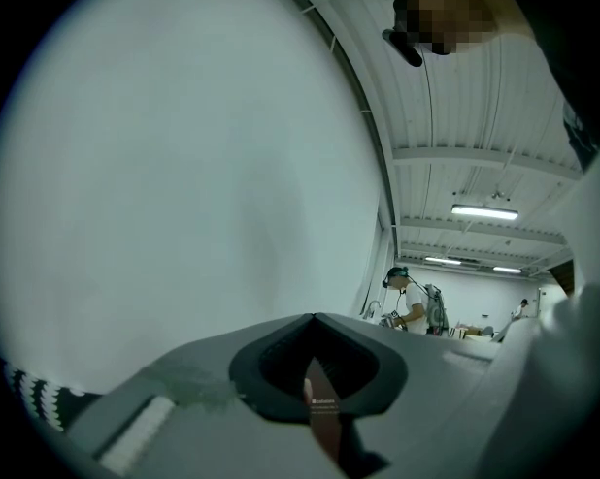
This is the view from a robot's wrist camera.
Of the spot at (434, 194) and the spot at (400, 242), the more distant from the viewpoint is the spot at (400, 242).
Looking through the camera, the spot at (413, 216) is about 2.6 metres away.
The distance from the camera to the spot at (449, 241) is 2.8 metres.
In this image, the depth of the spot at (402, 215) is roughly 2.8 metres.
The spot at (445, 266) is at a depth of 3.5 metres.
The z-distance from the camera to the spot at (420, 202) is 2.1 metres.
